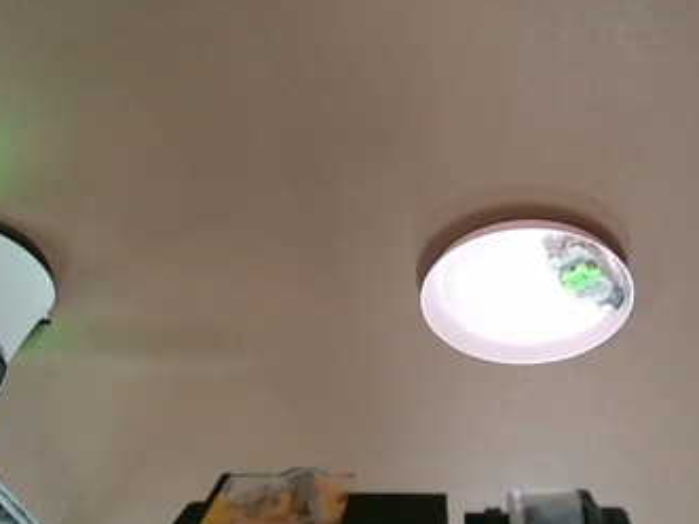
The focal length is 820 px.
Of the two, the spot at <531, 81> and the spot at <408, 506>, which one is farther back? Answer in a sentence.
The spot at <531, 81> is the more distant one.
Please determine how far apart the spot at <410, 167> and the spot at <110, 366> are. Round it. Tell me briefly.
Roughly 42cm.
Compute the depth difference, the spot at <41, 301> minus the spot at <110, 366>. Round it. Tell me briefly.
Looks like -12cm.
